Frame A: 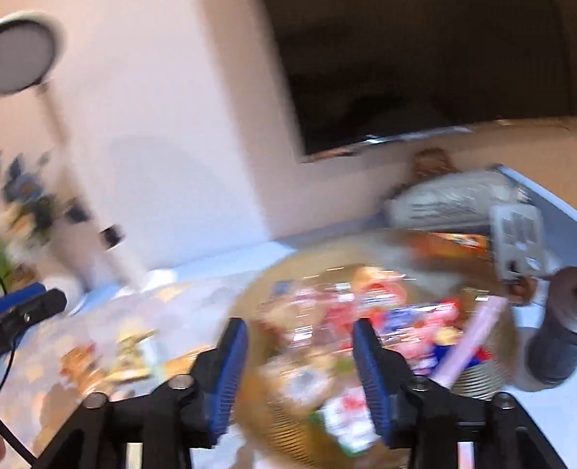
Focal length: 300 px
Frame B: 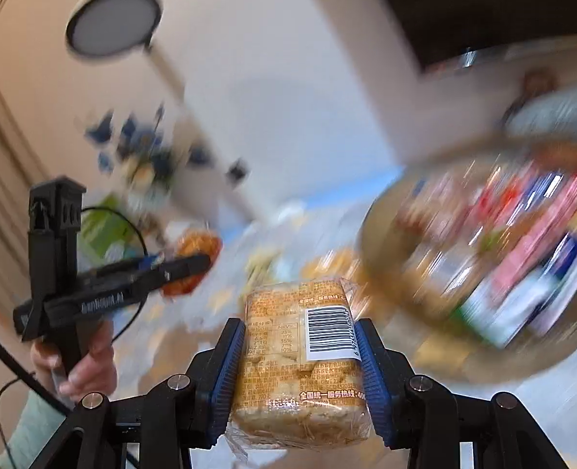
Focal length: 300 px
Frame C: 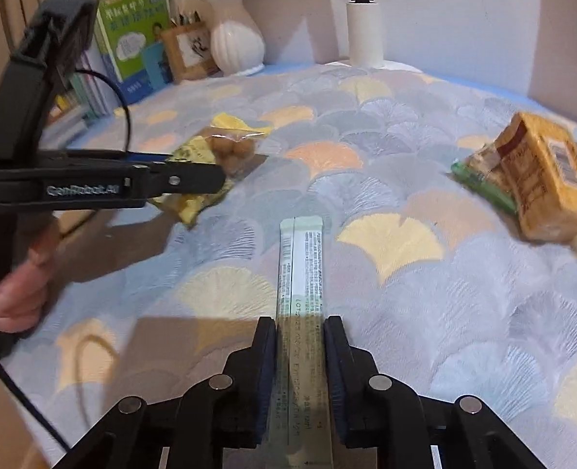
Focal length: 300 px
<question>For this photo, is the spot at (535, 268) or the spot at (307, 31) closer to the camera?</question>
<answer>The spot at (535, 268)</answer>
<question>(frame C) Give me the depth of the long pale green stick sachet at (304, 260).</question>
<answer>Approximately 15.0cm</answer>
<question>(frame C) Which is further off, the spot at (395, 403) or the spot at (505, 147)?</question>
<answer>The spot at (505, 147)</answer>
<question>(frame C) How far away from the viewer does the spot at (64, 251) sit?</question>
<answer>Approximately 19.5cm</answer>
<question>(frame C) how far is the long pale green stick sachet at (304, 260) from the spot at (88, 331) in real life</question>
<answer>Approximately 13.3cm</answer>
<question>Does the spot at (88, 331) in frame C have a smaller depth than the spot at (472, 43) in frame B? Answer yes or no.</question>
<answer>Yes</answer>
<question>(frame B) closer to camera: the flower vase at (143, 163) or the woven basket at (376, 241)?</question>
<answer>The woven basket</answer>
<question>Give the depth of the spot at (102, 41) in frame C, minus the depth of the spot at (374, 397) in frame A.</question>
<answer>30.7cm</answer>
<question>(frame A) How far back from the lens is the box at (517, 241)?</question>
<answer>Approximately 26.5cm</answer>
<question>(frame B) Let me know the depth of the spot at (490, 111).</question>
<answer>Approximately 38.5cm</answer>
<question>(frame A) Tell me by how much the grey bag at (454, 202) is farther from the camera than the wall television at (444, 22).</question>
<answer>Approximately 10.5cm</answer>
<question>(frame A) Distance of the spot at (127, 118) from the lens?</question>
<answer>Approximately 41.9cm</answer>
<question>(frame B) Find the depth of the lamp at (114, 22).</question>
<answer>Approximately 30.4cm</answer>
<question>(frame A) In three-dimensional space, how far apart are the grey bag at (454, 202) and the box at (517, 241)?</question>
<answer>Approximately 12.7cm</answer>
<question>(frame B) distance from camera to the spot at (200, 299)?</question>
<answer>Approximately 49.3cm</answer>
